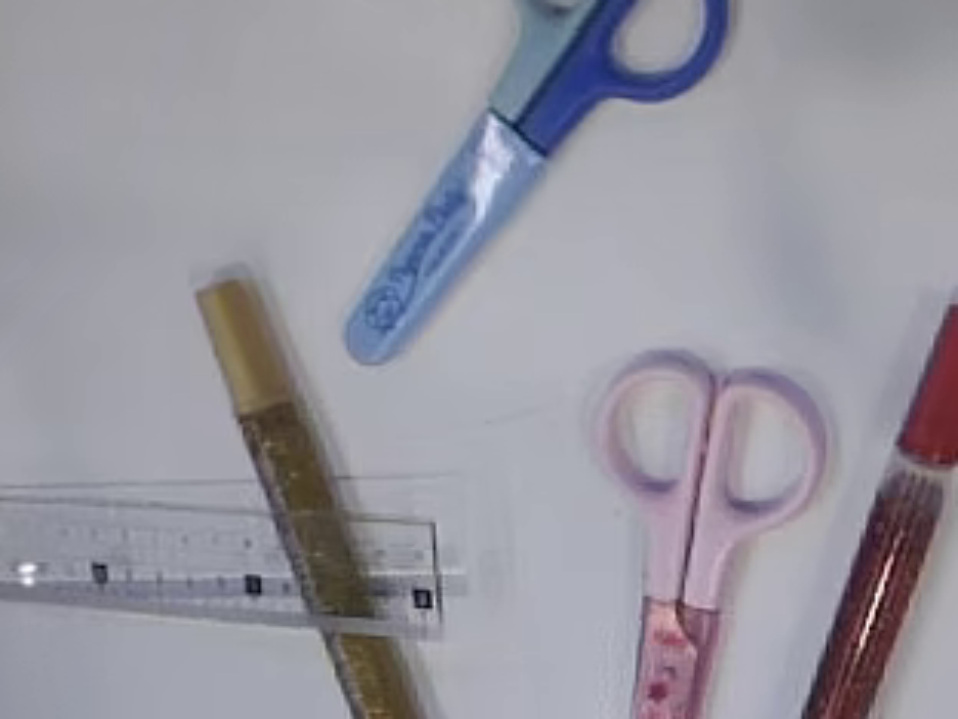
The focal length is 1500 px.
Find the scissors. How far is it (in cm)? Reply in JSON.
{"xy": [566, 66], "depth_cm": 33.0}
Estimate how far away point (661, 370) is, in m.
0.335
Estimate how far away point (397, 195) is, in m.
0.355
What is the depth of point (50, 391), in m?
0.397
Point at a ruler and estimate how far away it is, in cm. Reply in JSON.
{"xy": [118, 548], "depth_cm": 39.9}
